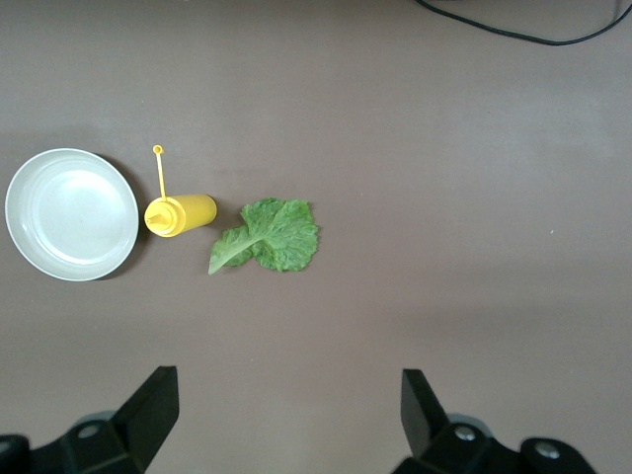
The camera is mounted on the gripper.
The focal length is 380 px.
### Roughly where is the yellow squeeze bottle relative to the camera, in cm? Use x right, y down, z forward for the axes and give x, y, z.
(-16.7, -2.5, 43.5)

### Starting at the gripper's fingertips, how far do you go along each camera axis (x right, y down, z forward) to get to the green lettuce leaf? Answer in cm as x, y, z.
(-4.9, -6.6, 40.4)

